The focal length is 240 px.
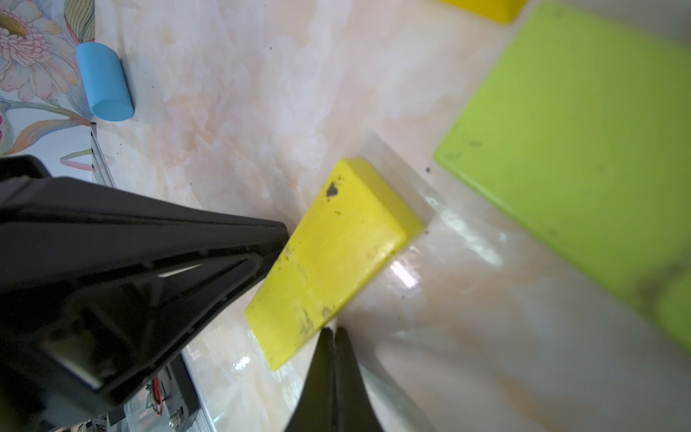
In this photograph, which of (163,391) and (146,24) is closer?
(146,24)

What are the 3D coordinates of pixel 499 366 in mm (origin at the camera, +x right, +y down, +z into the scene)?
(42, 38, 63)

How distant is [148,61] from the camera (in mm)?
189

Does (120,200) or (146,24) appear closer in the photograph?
(120,200)

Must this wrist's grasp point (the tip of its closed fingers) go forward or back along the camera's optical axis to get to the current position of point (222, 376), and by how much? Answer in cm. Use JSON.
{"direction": "forward", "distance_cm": 7.8}

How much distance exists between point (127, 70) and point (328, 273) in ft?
0.921

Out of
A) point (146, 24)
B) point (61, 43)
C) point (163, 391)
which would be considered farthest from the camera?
point (61, 43)

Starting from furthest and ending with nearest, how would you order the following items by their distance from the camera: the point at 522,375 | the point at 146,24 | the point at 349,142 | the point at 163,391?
the point at 163,391 → the point at 146,24 → the point at 349,142 → the point at 522,375

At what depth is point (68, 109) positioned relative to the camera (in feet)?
1.177

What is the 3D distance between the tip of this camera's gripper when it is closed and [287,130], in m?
0.084

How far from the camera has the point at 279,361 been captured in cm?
9.5

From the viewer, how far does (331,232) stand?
7.0cm

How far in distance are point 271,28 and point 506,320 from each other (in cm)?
12.5

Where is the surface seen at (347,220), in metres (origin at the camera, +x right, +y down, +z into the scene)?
(0.002, 0.003, 0.066)

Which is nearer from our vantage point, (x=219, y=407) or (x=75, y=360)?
(x=75, y=360)

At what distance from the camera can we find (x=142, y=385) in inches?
3.16

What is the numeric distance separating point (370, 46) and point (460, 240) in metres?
0.060

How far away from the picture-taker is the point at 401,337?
0.262ft

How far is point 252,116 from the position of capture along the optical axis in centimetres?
11.5

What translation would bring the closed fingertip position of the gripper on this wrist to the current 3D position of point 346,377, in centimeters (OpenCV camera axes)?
(0.2, -0.6, -2.6)

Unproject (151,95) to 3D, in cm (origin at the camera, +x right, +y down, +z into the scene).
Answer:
(-14.9, -8.4, 19.3)

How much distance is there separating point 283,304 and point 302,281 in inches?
0.59

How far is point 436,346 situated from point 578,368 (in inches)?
1.22

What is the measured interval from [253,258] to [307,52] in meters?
0.073

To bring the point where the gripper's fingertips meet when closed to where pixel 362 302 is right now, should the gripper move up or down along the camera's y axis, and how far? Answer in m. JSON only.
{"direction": "up", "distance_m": 0.019}

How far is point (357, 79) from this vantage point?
0.255 ft

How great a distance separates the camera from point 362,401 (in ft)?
0.202
